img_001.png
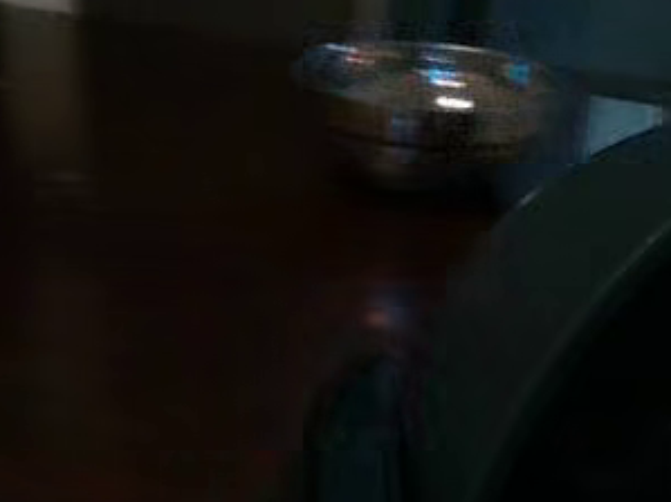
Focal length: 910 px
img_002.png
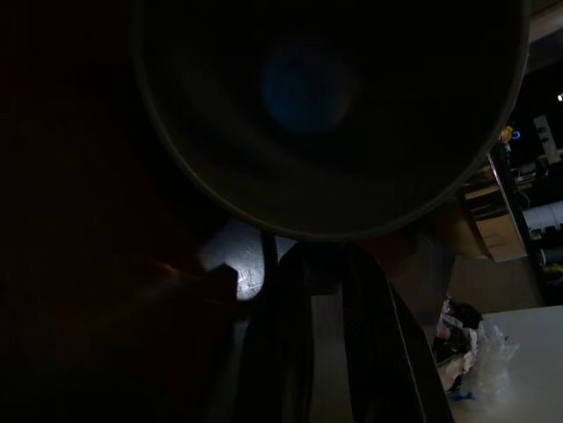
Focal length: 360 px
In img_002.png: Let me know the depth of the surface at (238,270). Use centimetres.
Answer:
13.1 centimetres
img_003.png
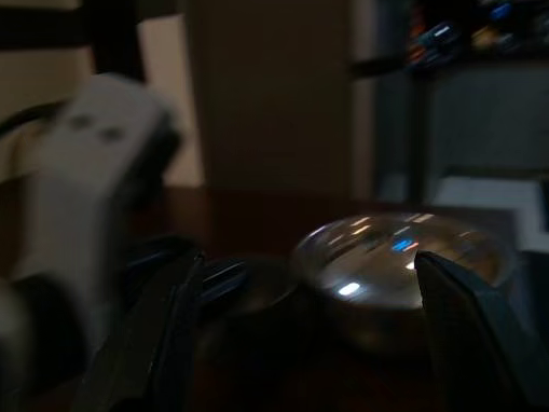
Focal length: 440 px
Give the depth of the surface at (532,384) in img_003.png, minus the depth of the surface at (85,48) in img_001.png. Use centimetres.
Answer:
-78.3 centimetres
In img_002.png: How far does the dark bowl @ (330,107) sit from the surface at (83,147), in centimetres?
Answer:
8.6 centimetres
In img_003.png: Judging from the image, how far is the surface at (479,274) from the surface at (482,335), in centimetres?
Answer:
30.2 centimetres
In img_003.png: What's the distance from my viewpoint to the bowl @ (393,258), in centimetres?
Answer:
40.4 centimetres
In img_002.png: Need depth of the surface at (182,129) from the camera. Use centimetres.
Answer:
9.0 centimetres
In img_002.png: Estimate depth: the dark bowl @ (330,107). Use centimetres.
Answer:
13.6 centimetres
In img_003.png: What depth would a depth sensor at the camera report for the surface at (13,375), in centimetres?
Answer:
14.9 centimetres
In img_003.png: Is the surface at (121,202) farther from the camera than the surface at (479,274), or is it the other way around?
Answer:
the surface at (479,274)
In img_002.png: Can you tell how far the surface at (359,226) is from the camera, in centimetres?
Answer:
8.1 centimetres
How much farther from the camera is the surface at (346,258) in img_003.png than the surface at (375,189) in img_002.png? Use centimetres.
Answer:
30.8 centimetres
